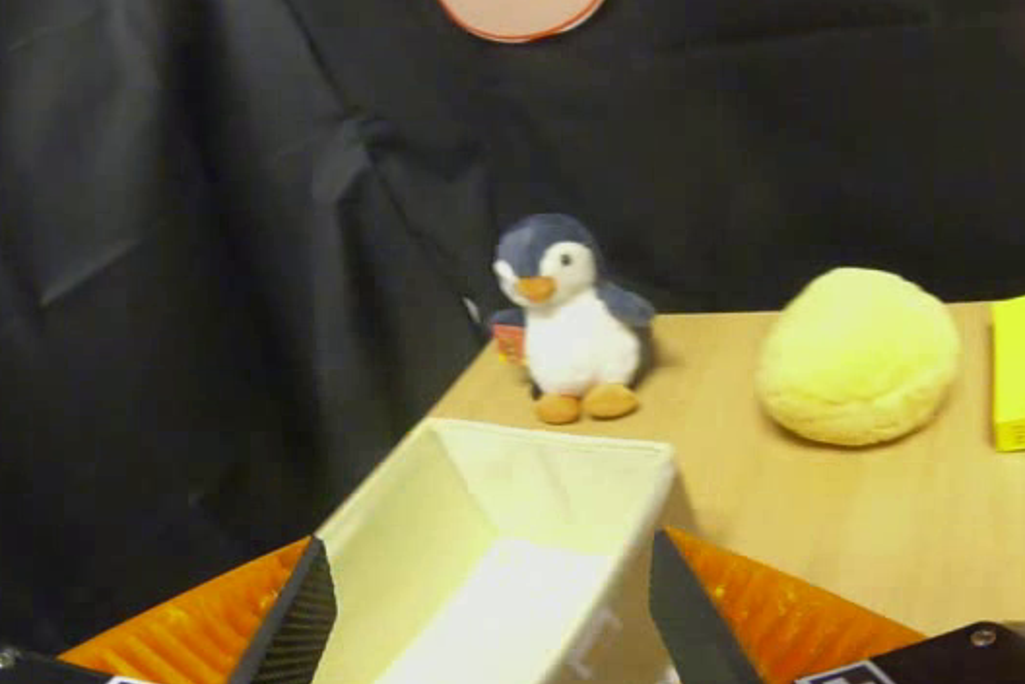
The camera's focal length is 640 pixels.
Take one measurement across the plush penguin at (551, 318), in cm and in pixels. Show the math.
True size ≈ 16.6 cm
Edge pixels: (494, 314), (651, 325)
Size in pixels = √((651 - 494)² + (325 - 314)²) = 157 px
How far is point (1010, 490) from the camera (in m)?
0.327
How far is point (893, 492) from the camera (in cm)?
39.1
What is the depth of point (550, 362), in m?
0.622
